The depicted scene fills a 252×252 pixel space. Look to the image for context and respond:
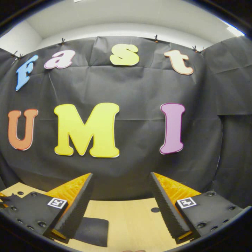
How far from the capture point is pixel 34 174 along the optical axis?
496 millimetres

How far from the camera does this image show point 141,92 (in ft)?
2.11

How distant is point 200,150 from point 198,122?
22.3 centimetres

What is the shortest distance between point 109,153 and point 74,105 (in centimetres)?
36.3

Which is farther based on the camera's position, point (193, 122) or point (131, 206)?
point (193, 122)

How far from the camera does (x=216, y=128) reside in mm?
649

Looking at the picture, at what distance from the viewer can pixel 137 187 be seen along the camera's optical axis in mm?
589

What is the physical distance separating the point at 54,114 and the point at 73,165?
349 mm

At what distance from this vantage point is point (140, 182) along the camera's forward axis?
0.59 m

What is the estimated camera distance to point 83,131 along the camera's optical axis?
56.7 centimetres

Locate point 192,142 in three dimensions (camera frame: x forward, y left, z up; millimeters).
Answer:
(632, -428, -113)

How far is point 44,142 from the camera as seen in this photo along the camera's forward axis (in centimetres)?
53.7

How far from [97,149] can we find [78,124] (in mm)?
183

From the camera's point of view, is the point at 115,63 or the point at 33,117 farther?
the point at 115,63

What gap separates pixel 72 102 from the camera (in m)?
0.59

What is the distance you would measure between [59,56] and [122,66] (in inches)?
20.21

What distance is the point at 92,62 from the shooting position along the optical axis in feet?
2.14

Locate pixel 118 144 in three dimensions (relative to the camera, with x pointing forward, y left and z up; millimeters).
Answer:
(581, 37, -113)

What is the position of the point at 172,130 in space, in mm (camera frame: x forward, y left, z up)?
(605, -264, -27)

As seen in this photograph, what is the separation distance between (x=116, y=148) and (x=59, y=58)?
2.777 ft
